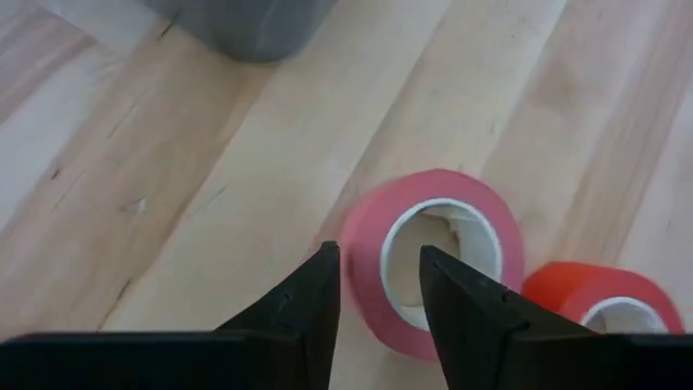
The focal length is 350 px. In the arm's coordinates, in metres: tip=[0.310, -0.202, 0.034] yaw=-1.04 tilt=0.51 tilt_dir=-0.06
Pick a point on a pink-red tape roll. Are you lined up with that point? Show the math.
Pink-red tape roll: at (371, 251)
Going straight down, the gripper lands at: (372, 257)
Error right in the picture ≈ 0.000 m
Error up in the picture ≈ 0.002 m
Picture right, in the arm's axes = (cos(yaw), sin(yaw)) = (cos(-1.04), sin(-1.04)) = (0.506, -0.862)
Picture up, in the arm's axes = (-sin(yaw), cos(yaw)) = (0.862, 0.506)
Move = error right × picture right + error up × picture up = 0.000 × (0.506, -0.862) + 0.002 × (0.862, 0.506) = (0.002, 0.001) m
Goal = tip + move = (0.310, -0.202) + (0.002, 0.001) = (0.312, -0.201) m
Length of the move = √(0.002² + 0.001²) = 0.002 m
Lined up (within 0.02 m)? 0.002 < 0.02, so yes
